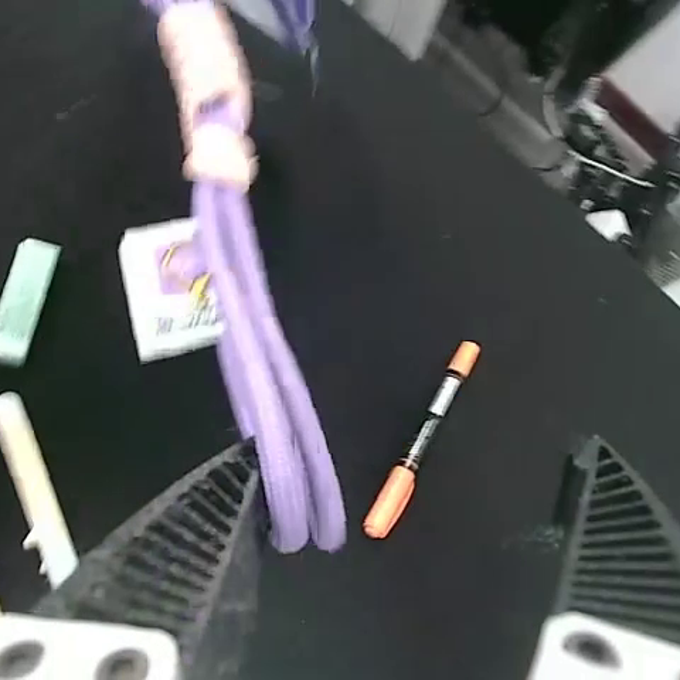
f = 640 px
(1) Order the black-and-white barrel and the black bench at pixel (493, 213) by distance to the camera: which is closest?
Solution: The black-and-white barrel
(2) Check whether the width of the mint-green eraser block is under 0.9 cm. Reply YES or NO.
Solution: NO
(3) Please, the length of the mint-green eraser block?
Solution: 6.3 cm
